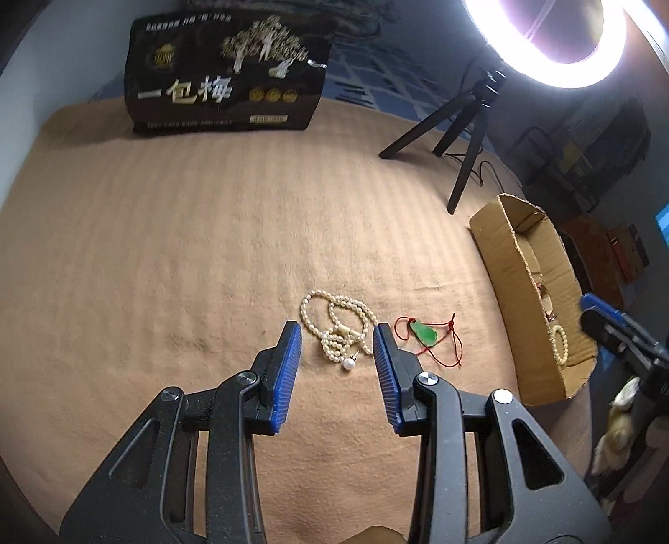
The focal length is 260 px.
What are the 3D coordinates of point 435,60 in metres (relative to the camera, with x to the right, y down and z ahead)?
(0.623, -1.259, 1.139)

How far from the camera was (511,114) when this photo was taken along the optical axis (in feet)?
4.551

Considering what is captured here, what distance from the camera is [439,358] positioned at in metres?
0.210

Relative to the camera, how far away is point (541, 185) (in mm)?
1576

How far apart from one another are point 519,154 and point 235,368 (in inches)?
88.50

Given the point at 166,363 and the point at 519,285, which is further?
the point at 519,285

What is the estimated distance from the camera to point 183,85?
7.64 inches

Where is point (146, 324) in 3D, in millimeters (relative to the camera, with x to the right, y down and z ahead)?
(-139, 45, 149)

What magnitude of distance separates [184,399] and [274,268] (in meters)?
0.144

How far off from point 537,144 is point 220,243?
2148 millimetres

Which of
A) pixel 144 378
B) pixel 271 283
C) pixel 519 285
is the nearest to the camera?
pixel 144 378

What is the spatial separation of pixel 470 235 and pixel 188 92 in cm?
38.8

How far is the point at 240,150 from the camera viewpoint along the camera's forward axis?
257 mm

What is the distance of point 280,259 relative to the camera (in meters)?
0.210

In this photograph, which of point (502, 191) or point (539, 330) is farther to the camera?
point (502, 191)

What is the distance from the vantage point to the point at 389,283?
0.232m

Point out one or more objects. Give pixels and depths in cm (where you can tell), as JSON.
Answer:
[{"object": "red cord", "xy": [451, 325]}, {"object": "cardboard box", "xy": [502, 251], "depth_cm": 25.3}, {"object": "tangled pearl necklace", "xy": [335, 322]}, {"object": "tan cloth", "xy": [167, 251], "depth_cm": 18.0}, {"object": "ring light", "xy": [573, 42]}, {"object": "black printed bag", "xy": [225, 75], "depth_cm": 20.8}]

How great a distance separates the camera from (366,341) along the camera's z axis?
0.199m
